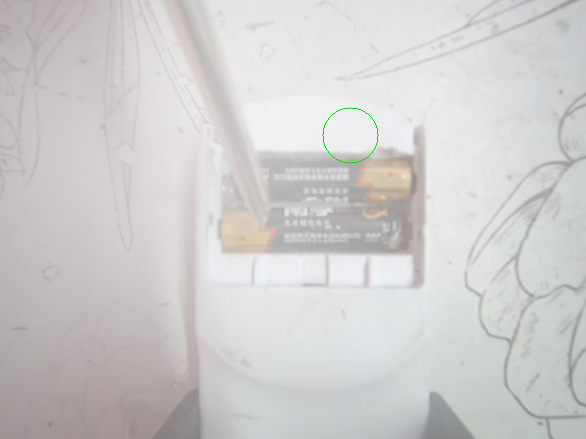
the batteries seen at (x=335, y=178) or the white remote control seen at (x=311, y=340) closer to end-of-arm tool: the white remote control
